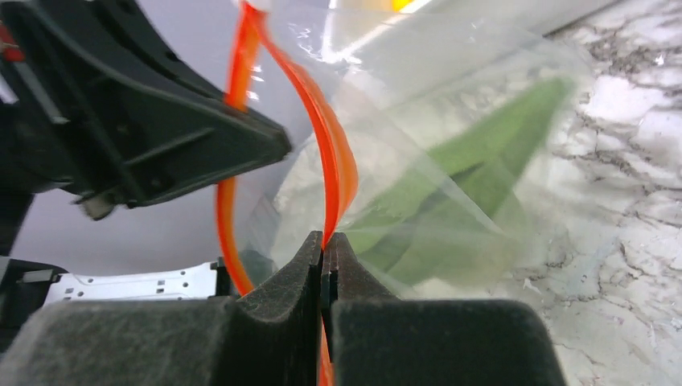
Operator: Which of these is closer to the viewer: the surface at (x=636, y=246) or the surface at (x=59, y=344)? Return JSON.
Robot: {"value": "surface at (x=59, y=344)"}
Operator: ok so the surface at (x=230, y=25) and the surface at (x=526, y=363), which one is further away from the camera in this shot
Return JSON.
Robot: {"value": "surface at (x=230, y=25)"}
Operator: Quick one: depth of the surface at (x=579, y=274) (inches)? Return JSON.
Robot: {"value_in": 11.4}
